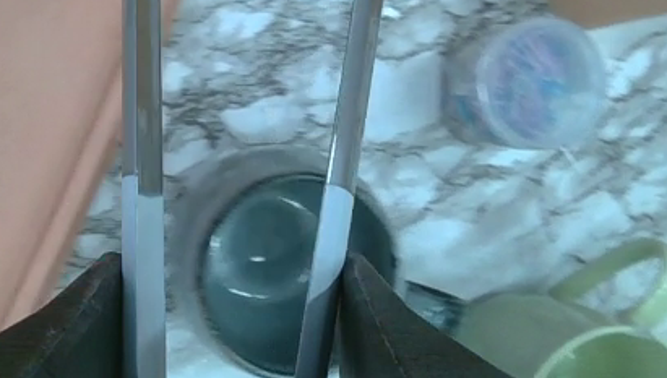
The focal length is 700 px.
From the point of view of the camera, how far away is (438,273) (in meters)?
0.371

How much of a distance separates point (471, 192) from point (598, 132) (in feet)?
0.258

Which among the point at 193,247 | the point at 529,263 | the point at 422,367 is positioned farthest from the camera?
the point at 529,263

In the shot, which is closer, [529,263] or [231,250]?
[231,250]

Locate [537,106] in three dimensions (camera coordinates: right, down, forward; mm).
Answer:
(91, -37, 325)

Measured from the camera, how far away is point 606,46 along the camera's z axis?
1.267ft

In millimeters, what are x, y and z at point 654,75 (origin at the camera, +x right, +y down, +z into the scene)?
(172, -62, 395)

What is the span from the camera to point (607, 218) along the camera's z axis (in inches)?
15.53

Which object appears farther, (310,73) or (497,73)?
(310,73)

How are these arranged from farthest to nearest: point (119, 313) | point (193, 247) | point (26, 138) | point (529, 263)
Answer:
point (529, 263) → point (26, 138) → point (193, 247) → point (119, 313)

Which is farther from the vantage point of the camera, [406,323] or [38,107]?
[38,107]

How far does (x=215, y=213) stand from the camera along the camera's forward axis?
25.5 centimetres

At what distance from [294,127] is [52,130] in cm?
11.4

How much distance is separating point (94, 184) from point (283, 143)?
0.095 meters

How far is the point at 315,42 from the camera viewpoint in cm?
34.5

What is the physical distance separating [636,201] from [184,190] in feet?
0.803

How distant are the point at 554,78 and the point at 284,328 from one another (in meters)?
0.166

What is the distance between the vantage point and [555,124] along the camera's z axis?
0.326m

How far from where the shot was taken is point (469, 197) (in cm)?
37.3

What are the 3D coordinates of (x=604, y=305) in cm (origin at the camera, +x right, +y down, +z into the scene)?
(14.6, 6.3, 39.9)

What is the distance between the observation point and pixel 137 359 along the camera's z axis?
0.406 feet

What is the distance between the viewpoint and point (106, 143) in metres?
0.287

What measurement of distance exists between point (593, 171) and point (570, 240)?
39 millimetres
